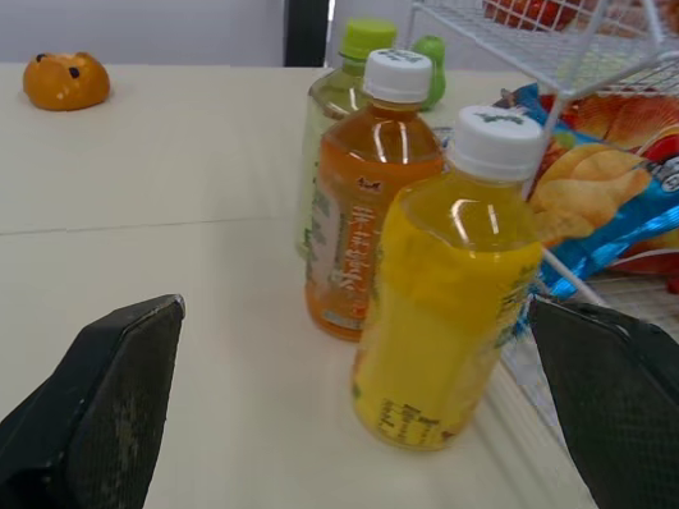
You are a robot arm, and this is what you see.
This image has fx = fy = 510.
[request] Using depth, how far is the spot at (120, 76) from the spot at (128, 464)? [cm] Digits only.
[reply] 64.1
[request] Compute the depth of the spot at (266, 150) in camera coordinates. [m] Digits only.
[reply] 0.490
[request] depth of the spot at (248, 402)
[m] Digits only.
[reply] 0.252
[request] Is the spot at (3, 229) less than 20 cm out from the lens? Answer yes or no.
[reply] no
